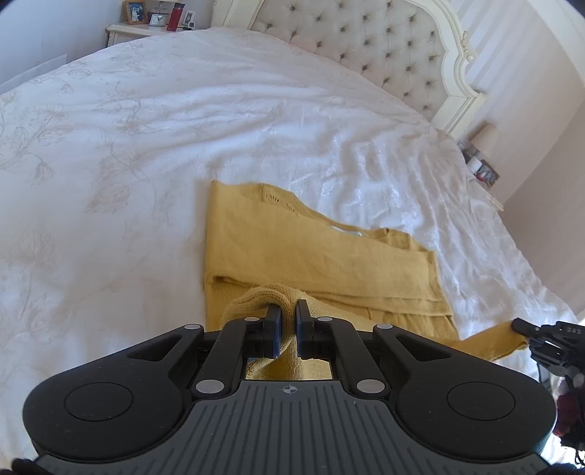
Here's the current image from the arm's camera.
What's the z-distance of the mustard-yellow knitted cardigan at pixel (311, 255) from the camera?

From where the picture was taken, the mustard-yellow knitted cardigan at pixel (311, 255) is about 36.1 cm away.

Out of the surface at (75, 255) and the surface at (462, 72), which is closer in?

Of the surface at (462, 72) and the surface at (75, 255), the one nearer the lens is the surface at (75, 255).

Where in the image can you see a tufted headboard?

(365, 44)

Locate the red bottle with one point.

This image doesn't seem to have a red bottle in it.

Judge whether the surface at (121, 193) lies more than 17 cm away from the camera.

yes

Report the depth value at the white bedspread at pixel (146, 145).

In this image, the depth of the white bedspread at pixel (146, 145) is roughly 35.5 cm.

